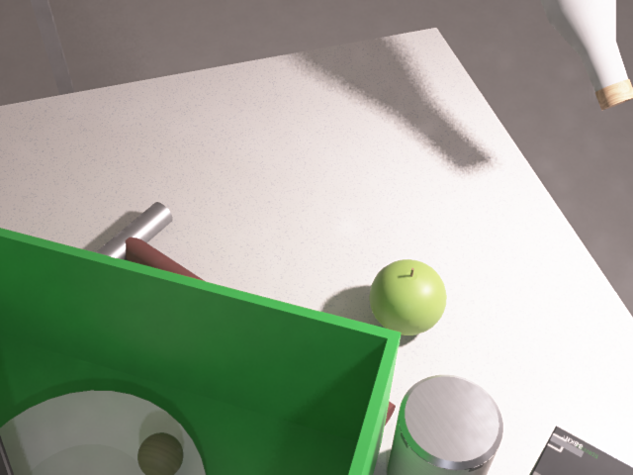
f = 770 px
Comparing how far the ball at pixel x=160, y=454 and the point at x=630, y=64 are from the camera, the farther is the point at x=630, y=64.
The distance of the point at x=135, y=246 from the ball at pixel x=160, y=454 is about 0.236 meters.
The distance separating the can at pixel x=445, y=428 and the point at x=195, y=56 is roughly 1.915 meters.
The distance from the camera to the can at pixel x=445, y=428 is 0.544 meters.
